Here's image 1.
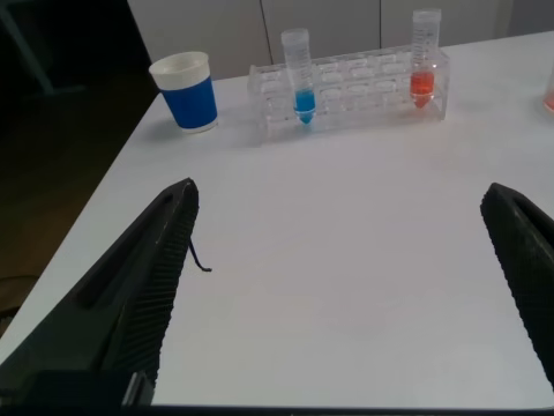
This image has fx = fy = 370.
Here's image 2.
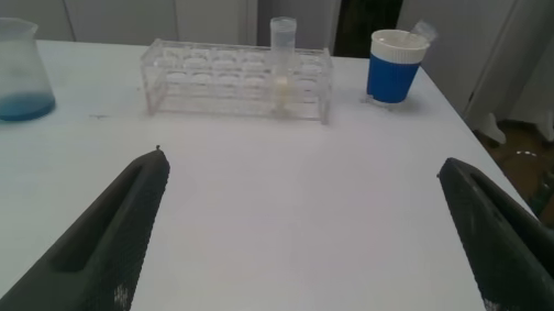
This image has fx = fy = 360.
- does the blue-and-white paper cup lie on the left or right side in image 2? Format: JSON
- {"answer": "right"}
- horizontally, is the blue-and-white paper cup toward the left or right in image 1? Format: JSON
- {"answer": "left"}
